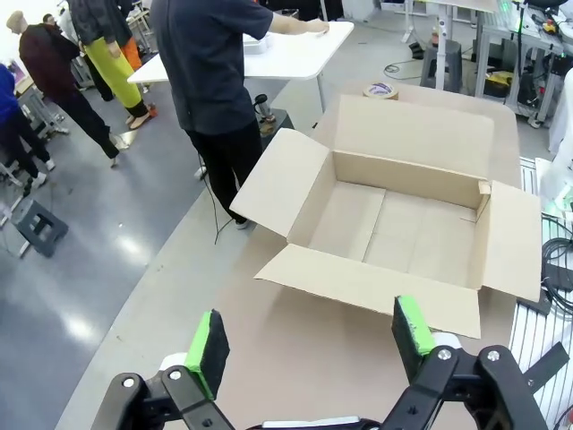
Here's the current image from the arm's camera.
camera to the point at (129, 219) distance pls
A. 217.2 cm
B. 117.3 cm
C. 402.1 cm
A
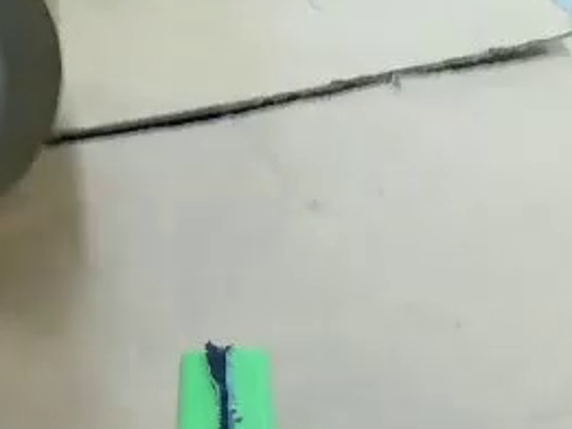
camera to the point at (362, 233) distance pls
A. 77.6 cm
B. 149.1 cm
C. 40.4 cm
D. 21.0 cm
D
